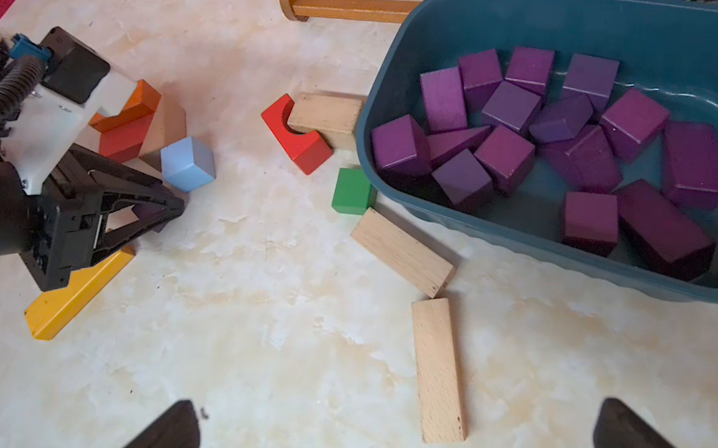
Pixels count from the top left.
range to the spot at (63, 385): 13.9 inches
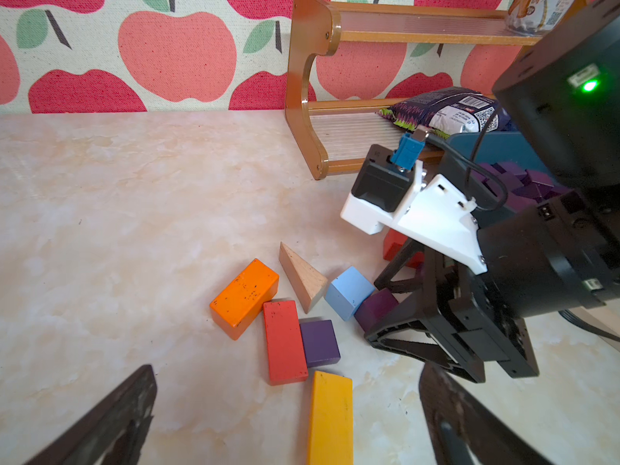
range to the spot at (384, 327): 8.1 inches
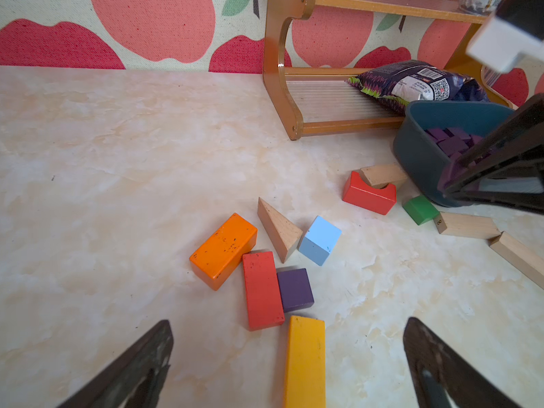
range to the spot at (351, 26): 18.9 inches
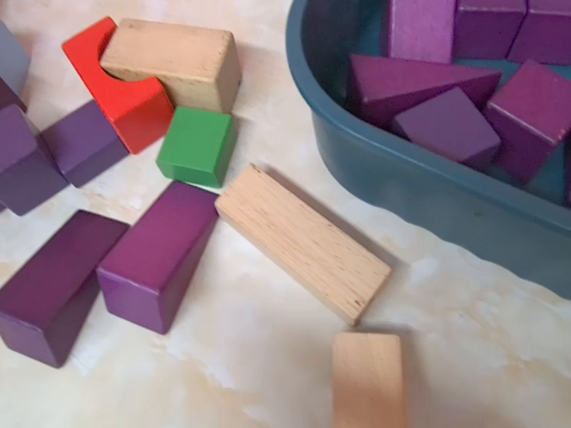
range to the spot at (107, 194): 8.5 inches
